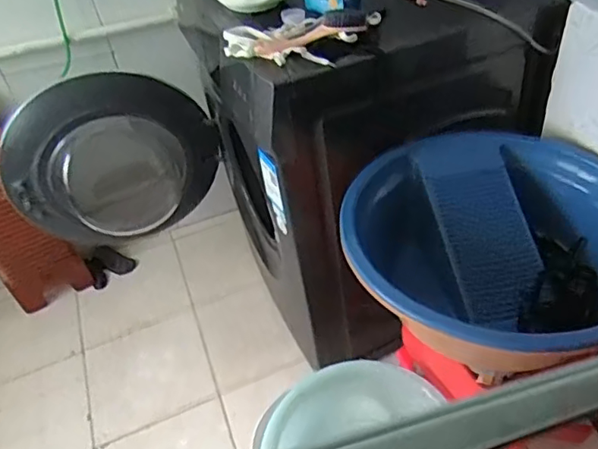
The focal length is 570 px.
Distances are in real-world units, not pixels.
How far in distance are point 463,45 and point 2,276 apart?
55.29 inches

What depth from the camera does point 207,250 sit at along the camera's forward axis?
1.922 m

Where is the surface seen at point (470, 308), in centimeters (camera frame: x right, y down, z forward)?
(28.5, 13.9, 90.6)

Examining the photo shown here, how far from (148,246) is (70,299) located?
10.71 inches

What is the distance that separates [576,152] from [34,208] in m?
1.195

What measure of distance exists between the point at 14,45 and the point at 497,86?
114.0 centimetres

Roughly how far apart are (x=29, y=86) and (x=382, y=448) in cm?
152.2

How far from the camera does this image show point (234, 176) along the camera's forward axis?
1.535m

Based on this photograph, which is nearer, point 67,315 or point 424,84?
point 424,84

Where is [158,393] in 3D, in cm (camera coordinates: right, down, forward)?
(-35.3, 44.0, 154.6)

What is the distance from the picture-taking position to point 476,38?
0.985 meters

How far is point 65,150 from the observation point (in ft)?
4.535

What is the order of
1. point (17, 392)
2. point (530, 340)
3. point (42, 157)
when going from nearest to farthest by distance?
point (530, 340) → point (42, 157) → point (17, 392)

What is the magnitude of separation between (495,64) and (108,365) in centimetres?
129.3

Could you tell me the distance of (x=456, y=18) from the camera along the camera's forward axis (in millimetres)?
988

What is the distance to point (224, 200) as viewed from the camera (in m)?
1.884

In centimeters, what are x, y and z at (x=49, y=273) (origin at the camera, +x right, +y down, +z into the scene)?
(-71.7, 14.5, 179.7)

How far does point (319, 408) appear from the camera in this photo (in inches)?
40.83

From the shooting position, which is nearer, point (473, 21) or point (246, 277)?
point (473, 21)

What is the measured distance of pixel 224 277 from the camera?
6.376ft

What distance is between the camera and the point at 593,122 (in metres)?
0.932

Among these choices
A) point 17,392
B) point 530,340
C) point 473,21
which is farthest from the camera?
point 17,392

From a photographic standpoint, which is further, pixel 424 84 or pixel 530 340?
pixel 424 84
